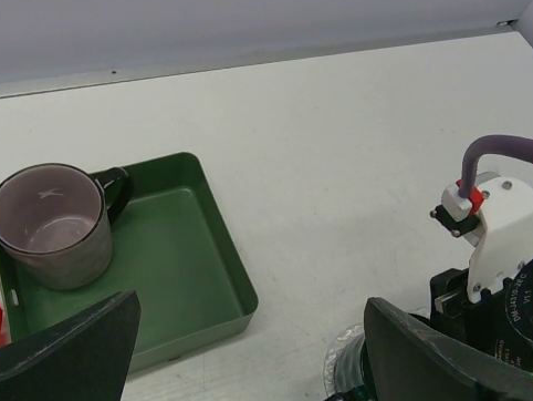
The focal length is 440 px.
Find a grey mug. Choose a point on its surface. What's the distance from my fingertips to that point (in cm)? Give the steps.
Where the fingertips would meet: at (249, 305), depth ≈ 14.9 cm
Grey mug: at (51, 217), depth ≈ 40.9 cm
Forward = object depth - fingertip depth = 40.9 - 14.9 = 26.0 cm
Right of the fingertips ≈ -19.7 cm
Down from the fingertips ≈ -5.3 cm
Total distance = √(forward² + right² + down²) = √(26.0² + (-19.7)² + (-5.3)²) = 33.0 cm
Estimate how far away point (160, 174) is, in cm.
45.1
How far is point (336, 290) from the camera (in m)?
0.46
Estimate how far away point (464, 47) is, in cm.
70.1
